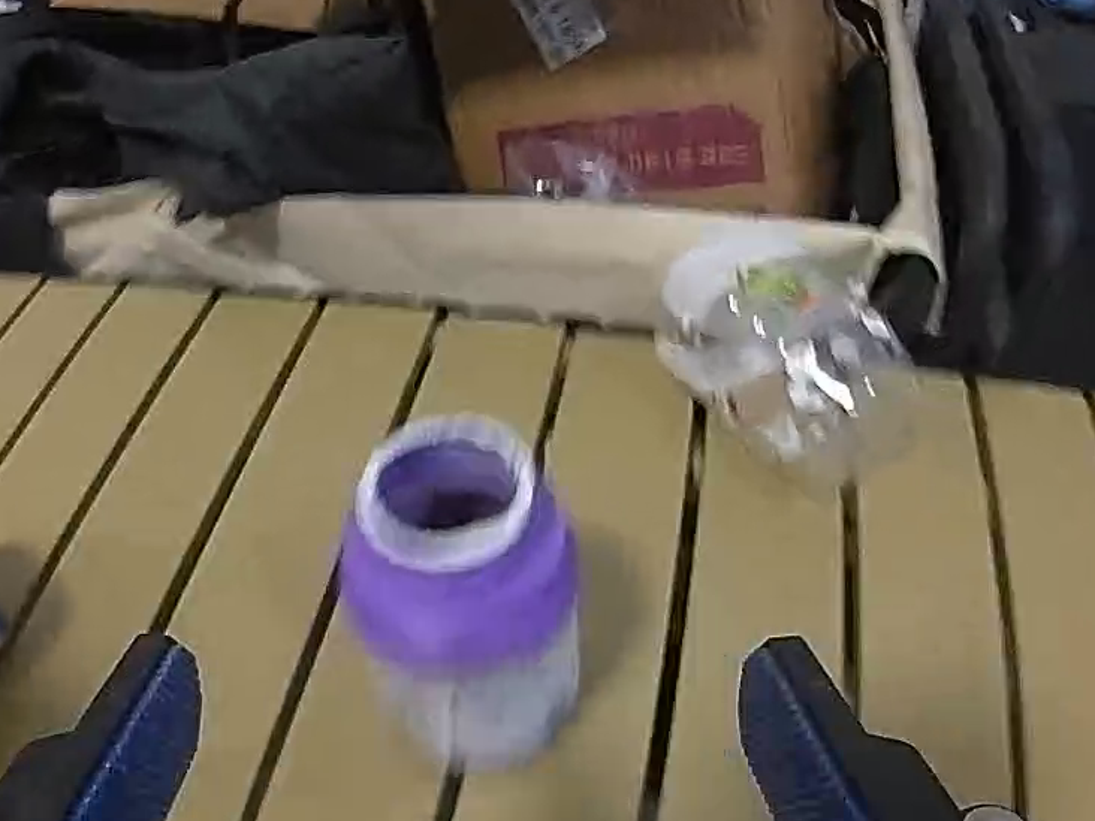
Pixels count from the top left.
Query: Say the depth of the purple jar at (x=459, y=591).
Result: roughly 8.3 in
Query: Can you estimate how wide the purple jar at (x=459, y=591) actually is?
Result: roughly 2.4 in
Query: Find the depth of the slatted tabletop at (x=1010, y=658).
Result: roughly 10.4 in
